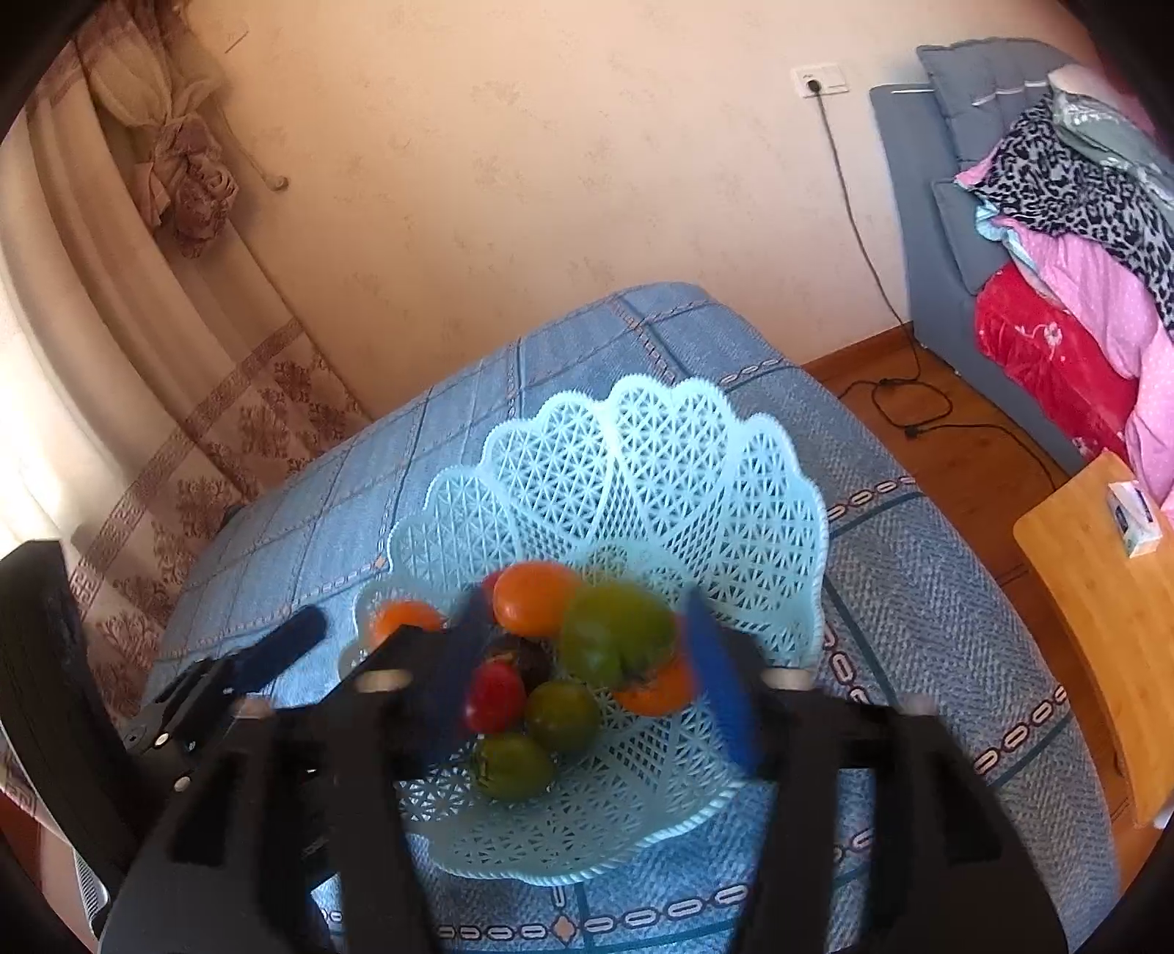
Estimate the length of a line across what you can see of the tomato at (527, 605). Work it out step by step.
True size: about 3.5 cm
Edge pixels: (514, 634), (549, 561)
Size in the image = sqrt((549 - 514)^2 + (634 - 561)^2) = 81 px
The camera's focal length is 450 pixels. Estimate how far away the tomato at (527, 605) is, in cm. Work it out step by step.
Distance from the camera = focal length * true size / size in the image = 450 * 3.5 / 81 = 19.4 cm
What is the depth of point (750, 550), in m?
0.162
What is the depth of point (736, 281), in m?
1.090
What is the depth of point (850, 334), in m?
1.205
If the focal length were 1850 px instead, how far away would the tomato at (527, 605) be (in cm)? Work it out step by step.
Distance from the camera = focal length * true size / size in the image = 1850 * 3.5 / 81 = 79.9 cm
